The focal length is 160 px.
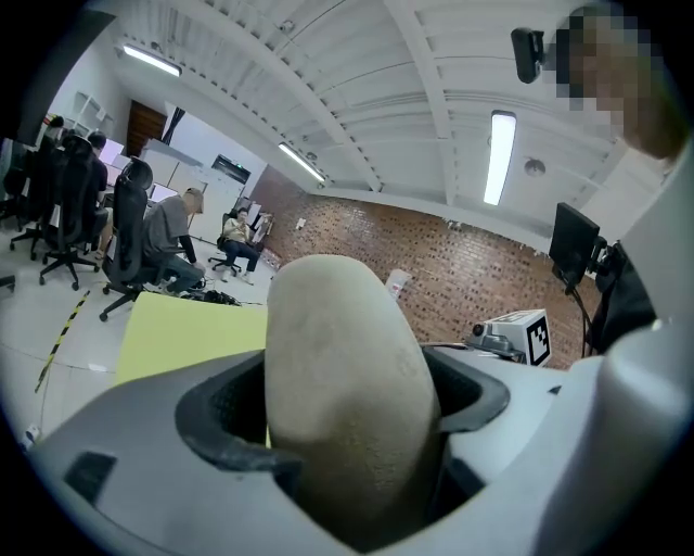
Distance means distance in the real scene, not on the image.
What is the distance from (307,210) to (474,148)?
3.974 m

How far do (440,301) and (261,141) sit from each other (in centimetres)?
466.4

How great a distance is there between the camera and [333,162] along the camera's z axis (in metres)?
3.188

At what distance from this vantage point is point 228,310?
1.856 ft

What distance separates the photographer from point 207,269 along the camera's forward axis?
2258 mm

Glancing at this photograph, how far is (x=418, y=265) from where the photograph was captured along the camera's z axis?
97.40 inches

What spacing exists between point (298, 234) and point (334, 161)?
2056mm

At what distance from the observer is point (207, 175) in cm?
298.5

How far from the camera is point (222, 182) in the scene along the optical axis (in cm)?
332.3

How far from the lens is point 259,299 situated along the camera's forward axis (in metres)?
2.378

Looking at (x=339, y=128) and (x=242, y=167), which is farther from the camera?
(x=242, y=167)

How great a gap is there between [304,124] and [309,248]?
8.562 ft

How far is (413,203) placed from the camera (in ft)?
8.816

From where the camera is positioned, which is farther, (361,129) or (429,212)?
(429,212)

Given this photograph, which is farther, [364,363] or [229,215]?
[229,215]

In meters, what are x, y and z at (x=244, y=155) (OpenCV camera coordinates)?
(-4.334, -4.937, 5.359)

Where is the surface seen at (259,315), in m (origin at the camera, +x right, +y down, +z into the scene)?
(-0.386, 0.188, 0.660)

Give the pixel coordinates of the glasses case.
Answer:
(345, 402)
